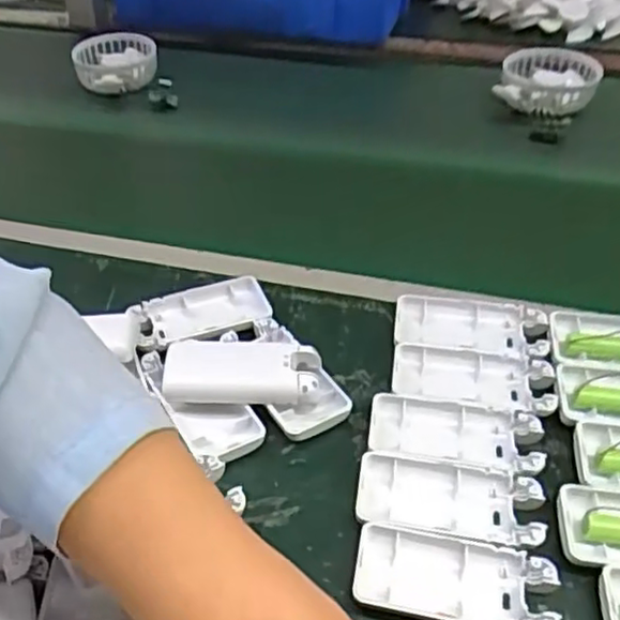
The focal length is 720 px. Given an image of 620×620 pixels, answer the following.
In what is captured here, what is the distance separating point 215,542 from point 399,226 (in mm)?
531

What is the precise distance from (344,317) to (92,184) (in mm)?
355

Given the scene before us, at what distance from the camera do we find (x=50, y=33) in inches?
35.10

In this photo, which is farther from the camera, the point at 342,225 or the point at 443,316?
the point at 342,225

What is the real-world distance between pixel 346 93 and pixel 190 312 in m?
0.474

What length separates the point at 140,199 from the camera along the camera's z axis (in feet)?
2.331

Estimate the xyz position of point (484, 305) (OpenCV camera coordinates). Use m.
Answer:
(0.115, -0.001, 0.501)

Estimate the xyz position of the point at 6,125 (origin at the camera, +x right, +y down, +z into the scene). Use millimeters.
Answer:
(-305, -184, 711)

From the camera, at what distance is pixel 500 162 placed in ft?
2.311

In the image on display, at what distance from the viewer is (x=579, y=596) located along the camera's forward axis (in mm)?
363

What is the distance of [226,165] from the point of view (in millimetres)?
709

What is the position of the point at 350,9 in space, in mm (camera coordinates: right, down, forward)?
(40, -325, 834)

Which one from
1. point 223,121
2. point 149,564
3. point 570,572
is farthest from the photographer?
point 223,121

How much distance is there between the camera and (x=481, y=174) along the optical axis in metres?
0.707

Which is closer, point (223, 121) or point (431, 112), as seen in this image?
point (223, 121)

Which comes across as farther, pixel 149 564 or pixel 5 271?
pixel 5 271

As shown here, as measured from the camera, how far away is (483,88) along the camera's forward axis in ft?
2.900

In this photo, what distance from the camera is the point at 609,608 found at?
34.9cm

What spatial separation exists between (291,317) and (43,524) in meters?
0.270

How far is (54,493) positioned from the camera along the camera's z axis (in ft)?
0.813

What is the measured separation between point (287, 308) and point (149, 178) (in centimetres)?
26.9

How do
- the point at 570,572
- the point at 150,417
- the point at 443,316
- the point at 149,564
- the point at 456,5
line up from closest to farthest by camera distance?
1. the point at 149,564
2. the point at 150,417
3. the point at 570,572
4. the point at 443,316
5. the point at 456,5

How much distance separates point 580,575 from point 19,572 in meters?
0.278
